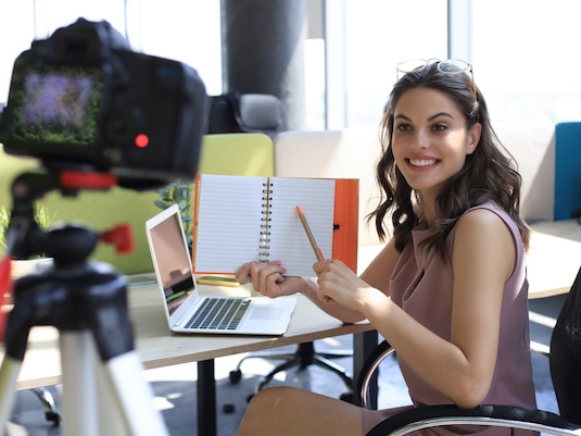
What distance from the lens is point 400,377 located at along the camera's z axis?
3.39m

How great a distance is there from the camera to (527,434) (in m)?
1.54

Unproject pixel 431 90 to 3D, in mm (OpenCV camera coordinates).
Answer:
(289, -260, 1595)

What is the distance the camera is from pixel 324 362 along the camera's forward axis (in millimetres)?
3272

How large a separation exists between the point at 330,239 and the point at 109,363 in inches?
44.0

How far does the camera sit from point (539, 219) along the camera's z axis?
3.41 metres

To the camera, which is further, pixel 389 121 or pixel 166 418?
pixel 166 418

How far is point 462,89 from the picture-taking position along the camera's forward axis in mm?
1594

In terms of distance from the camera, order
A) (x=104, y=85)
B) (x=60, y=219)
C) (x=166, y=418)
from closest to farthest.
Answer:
(x=104, y=85), (x=60, y=219), (x=166, y=418)

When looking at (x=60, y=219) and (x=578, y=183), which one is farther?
(x=578, y=183)

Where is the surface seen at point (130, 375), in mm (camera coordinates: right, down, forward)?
(-150, 148, 732)

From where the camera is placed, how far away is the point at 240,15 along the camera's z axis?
608 centimetres

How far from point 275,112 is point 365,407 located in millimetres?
3665

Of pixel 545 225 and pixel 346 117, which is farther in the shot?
pixel 346 117

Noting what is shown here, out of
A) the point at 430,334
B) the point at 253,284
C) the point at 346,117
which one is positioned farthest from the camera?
the point at 346,117

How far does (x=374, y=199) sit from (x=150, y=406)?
2.34m

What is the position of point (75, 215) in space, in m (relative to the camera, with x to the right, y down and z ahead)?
(-0.69, -0.01, 2.52)

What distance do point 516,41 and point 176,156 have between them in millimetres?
4988

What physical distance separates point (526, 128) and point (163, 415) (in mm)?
1944

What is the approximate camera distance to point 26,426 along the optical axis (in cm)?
292

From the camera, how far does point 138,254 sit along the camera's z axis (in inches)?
101

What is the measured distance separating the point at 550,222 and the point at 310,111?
391cm

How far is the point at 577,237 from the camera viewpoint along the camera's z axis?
2.96 meters
